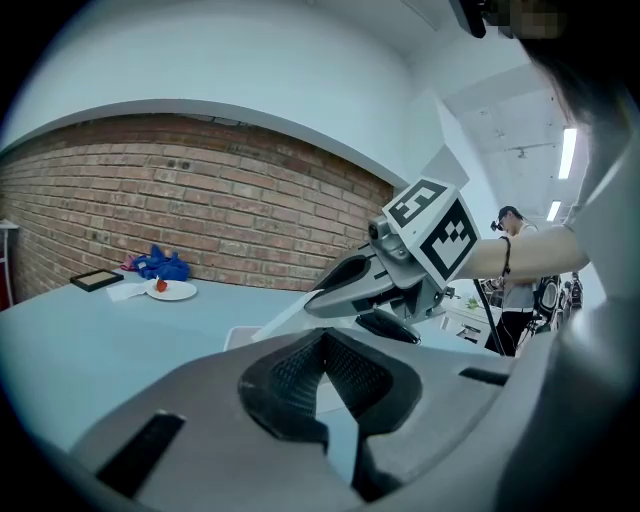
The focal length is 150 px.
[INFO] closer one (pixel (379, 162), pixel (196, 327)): pixel (196, 327)
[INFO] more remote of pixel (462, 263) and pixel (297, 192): pixel (297, 192)
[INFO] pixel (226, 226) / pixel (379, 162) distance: 29.1 in
